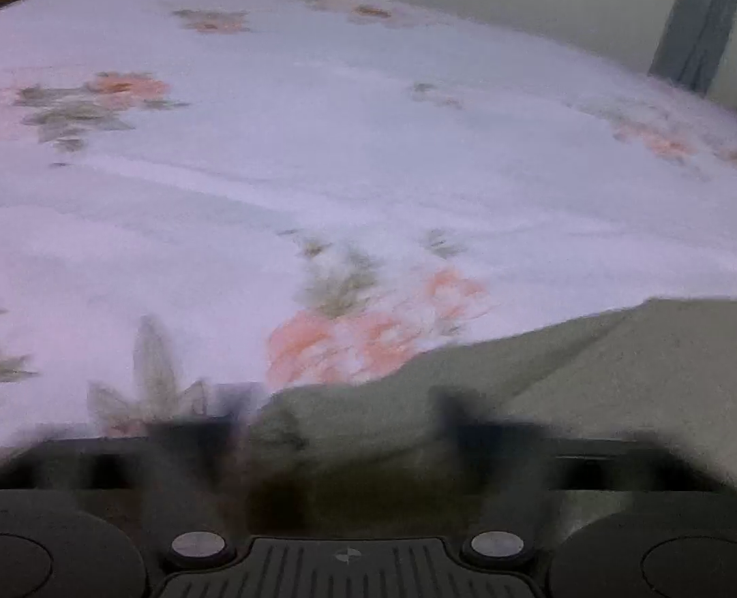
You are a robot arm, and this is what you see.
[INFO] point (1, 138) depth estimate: 19.2 cm
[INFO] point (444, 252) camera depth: 19.4 cm
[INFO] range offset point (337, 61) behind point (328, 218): 16.9 cm
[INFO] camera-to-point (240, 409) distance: 12.5 cm
